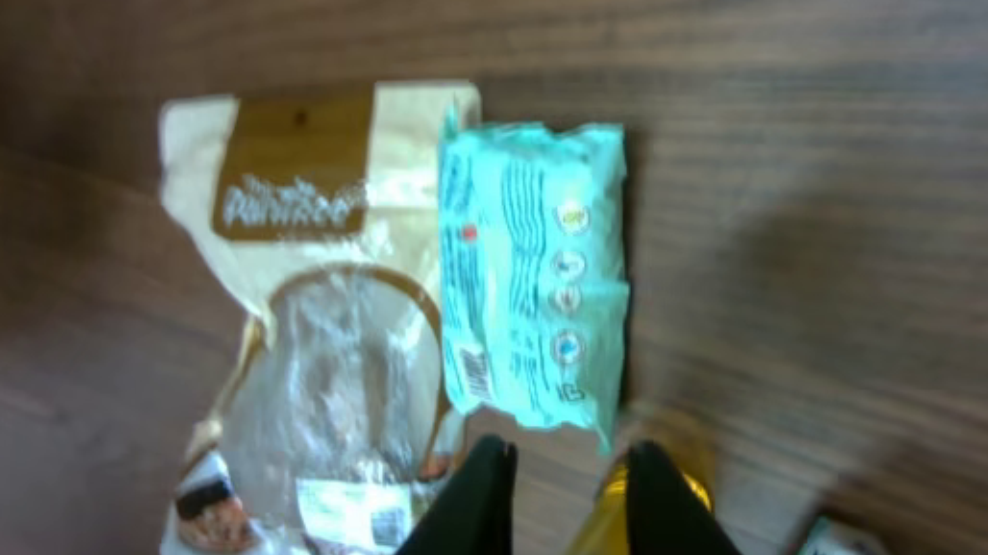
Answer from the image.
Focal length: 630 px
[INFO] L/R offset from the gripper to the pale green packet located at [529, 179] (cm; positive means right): -2.0
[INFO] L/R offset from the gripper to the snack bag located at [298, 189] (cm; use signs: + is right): -11.7
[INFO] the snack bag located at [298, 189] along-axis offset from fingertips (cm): 16.3
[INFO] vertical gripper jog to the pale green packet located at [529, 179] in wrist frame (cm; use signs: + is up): +0.4
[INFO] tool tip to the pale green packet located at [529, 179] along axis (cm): 12.5
